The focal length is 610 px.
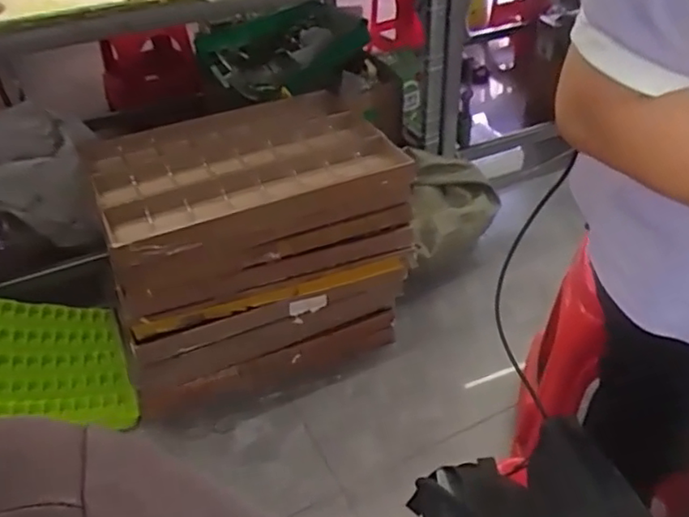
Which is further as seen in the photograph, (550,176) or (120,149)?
(550,176)

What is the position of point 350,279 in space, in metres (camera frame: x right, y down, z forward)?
(0.014, 0.049, 1.405)

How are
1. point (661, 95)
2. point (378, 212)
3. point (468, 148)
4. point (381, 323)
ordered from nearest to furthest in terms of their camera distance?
point (661, 95), point (378, 212), point (381, 323), point (468, 148)

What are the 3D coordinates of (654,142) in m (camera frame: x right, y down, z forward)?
(0.219, -0.082, 0.432)

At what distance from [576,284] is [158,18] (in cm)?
109.4

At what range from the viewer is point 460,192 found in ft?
5.775

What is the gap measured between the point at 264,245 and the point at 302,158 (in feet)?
0.783

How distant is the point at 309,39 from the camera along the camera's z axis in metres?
2.242

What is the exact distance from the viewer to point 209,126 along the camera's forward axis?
5.134 ft

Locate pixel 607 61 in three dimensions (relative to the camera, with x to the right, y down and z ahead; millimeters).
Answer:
(185, -139, 432)

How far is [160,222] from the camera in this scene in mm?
1247

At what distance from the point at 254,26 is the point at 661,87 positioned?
2.045 meters

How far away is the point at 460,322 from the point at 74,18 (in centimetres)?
115.4

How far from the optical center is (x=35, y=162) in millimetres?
1536

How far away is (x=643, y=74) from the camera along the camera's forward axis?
42.3cm

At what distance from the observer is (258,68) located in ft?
7.103

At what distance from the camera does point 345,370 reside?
61.65 inches

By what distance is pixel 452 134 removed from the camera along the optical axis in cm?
183.4

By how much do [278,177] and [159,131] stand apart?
1.184 feet

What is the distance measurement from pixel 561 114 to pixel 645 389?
687 mm

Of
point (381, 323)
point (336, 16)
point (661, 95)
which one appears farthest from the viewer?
point (336, 16)

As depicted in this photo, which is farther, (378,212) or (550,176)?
(550,176)

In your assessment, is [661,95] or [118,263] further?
[118,263]
